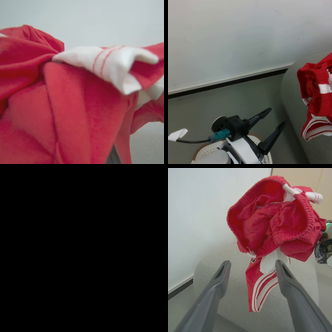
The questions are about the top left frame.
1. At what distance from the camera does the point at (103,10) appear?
59.2 centimeters
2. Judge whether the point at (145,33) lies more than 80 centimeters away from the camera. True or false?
false
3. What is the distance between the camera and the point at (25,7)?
60.1 centimeters
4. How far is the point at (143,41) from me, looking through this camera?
61.6 centimeters
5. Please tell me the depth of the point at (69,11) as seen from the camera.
60.0 centimeters
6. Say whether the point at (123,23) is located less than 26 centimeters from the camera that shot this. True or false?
false
